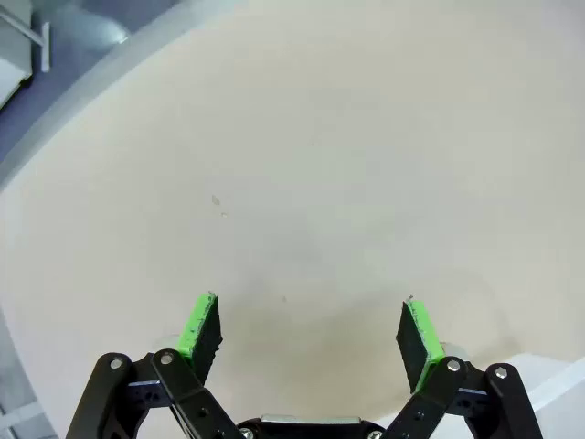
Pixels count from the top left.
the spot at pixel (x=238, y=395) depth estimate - 234 mm.
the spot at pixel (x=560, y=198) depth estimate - 211 mm.
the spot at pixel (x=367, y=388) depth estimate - 221 mm.
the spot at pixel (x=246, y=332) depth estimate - 238 mm.
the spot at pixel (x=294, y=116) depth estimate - 247 mm.
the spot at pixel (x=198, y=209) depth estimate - 251 mm.
